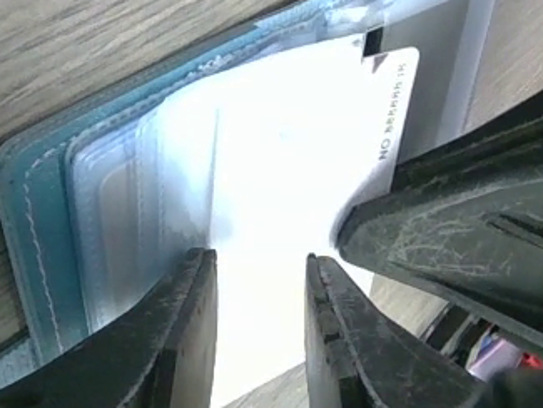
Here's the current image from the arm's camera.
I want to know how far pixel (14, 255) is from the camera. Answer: Measured from the camera, pixel (14, 255) is 11.3 cm away.
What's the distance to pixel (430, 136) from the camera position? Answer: From where the picture was taken, pixel (430, 136) is about 20.2 cm away.
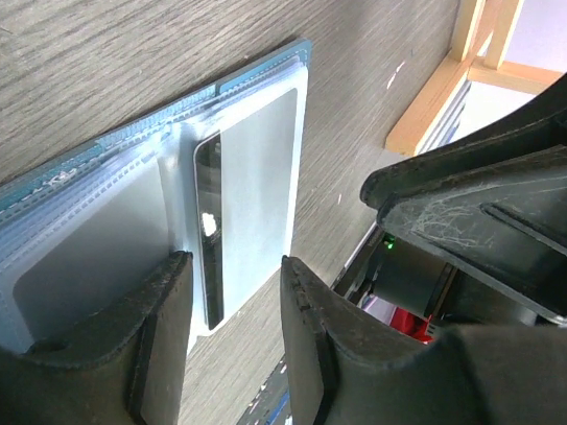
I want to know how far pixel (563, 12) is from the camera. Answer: Measured from the camera, pixel (563, 12) is 49.2 cm away.
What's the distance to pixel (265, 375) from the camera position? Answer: From where the picture was taken, pixel (265, 375) is about 30.5 cm away.
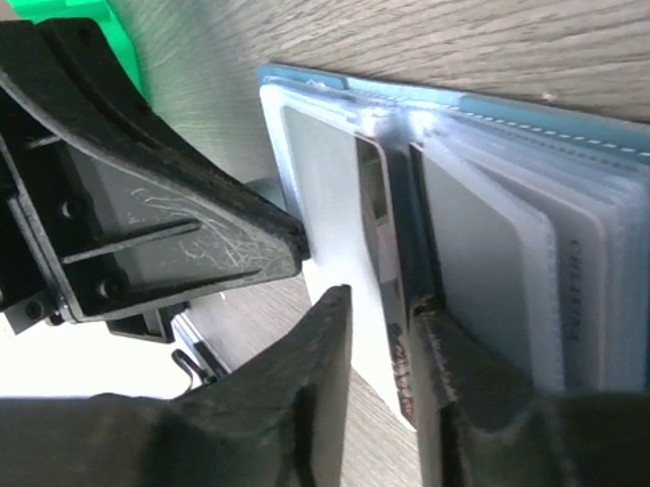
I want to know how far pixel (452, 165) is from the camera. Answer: Measured from the camera, pixel (452, 165) is 10.2 cm away.
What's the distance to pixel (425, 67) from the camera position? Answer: From where the picture was taken, pixel (425, 67) is about 11.6 cm away.
